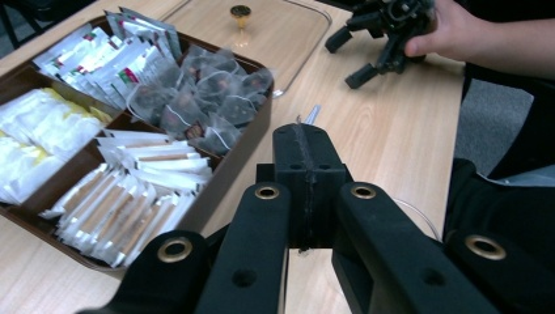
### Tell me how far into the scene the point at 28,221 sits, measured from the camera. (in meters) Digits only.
0.235

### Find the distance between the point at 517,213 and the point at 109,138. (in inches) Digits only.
17.8

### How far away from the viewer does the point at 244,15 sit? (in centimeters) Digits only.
43.1

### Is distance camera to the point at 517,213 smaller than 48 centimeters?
Yes.

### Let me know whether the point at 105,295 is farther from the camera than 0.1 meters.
Yes.

